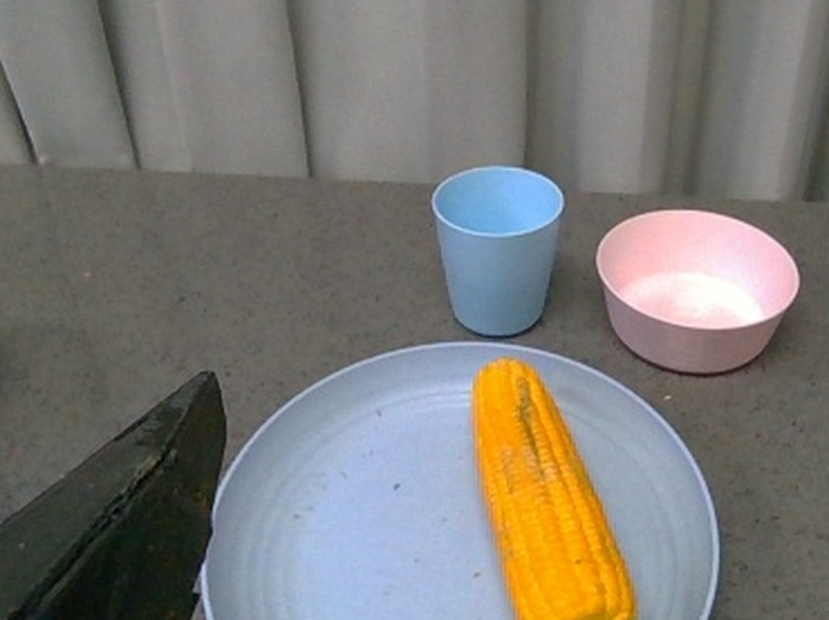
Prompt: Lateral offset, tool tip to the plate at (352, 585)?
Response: left by 7.4 cm

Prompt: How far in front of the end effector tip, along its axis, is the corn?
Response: 14.8 cm

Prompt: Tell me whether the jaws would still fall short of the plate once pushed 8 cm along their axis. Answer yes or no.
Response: yes

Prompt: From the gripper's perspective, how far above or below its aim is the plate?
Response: down by 27.9 cm

